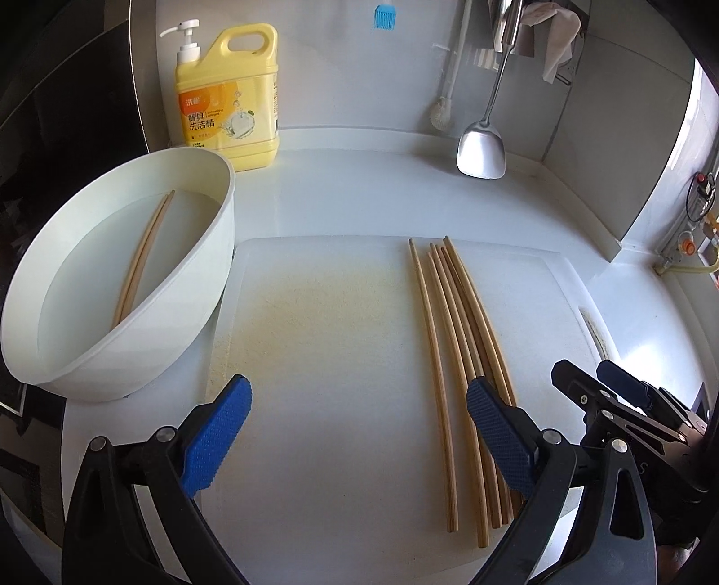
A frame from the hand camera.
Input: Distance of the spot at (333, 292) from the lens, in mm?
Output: 214 millimeters
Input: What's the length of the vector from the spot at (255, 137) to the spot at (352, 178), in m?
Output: 0.15 meters
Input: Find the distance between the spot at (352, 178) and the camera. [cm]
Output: 35 centimeters
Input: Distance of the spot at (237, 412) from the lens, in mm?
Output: 93 millimeters
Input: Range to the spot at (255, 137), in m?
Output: 0.31 meters
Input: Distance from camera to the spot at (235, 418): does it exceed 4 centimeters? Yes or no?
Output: yes
